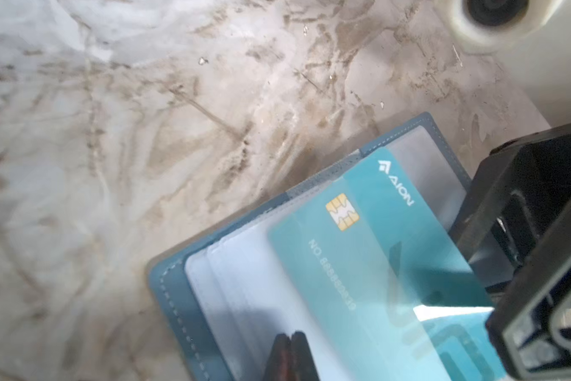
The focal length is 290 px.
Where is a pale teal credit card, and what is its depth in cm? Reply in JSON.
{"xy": [375, 265], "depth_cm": 9.7}
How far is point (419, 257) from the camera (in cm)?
9.9
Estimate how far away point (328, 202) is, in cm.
10.0
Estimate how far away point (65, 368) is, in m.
0.078
